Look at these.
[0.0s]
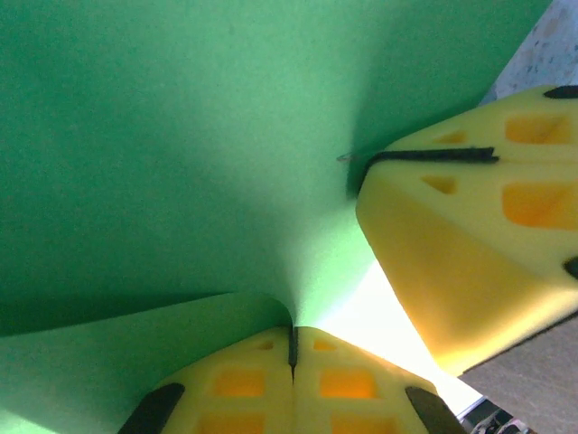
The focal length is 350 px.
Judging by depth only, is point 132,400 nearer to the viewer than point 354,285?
Yes
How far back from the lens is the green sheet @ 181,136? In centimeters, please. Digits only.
5.1
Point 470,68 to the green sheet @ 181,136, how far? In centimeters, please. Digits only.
6.2
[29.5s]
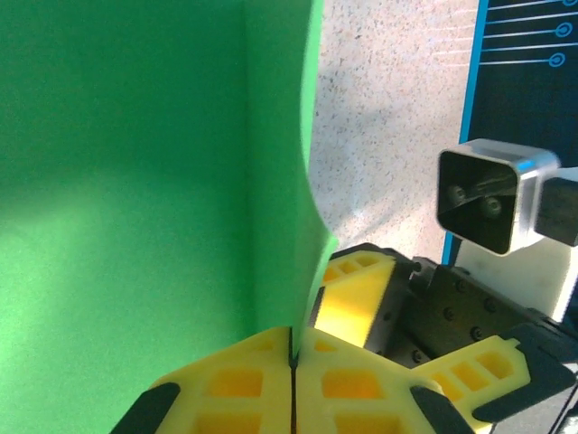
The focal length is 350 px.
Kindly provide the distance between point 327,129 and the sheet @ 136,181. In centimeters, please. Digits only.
13.7
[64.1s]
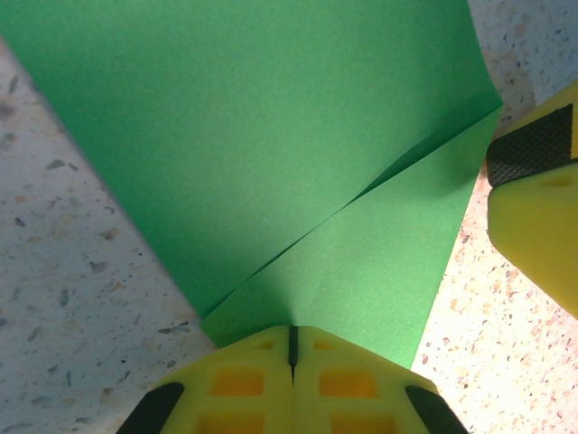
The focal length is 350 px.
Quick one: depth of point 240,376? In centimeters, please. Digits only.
7.1
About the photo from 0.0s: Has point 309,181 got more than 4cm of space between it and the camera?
Yes
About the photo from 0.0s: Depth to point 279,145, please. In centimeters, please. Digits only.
6.1
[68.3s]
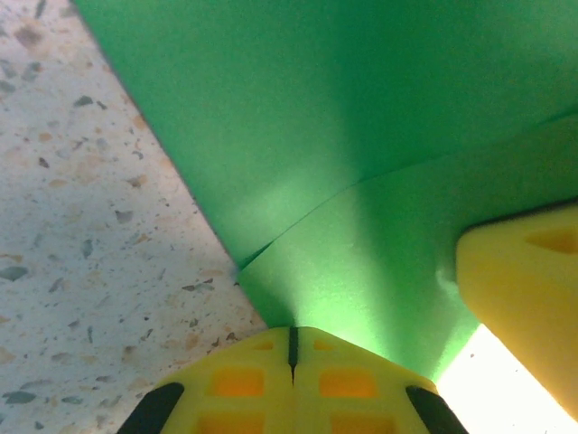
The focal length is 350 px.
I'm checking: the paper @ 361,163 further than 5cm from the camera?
Yes
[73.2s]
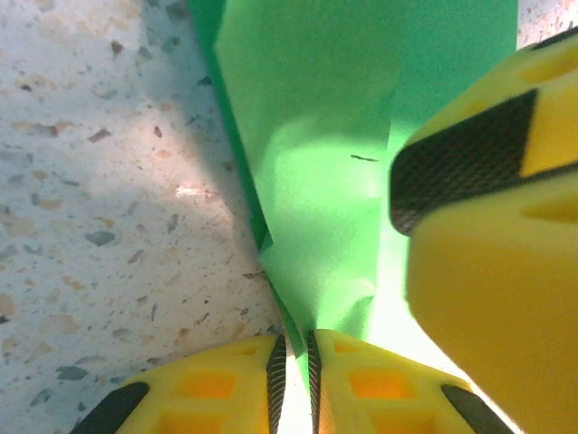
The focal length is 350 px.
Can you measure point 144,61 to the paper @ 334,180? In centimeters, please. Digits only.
4.7
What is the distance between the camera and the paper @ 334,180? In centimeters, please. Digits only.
8.5
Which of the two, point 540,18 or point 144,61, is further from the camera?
point 540,18
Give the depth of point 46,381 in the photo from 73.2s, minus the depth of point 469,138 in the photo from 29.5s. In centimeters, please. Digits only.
-50.6
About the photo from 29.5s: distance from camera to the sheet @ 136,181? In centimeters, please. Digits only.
12.5
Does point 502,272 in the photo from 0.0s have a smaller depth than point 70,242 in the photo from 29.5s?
Yes
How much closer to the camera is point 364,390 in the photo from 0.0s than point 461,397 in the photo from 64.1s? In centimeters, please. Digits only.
6.4
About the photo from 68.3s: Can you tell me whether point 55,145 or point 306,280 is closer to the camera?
point 55,145
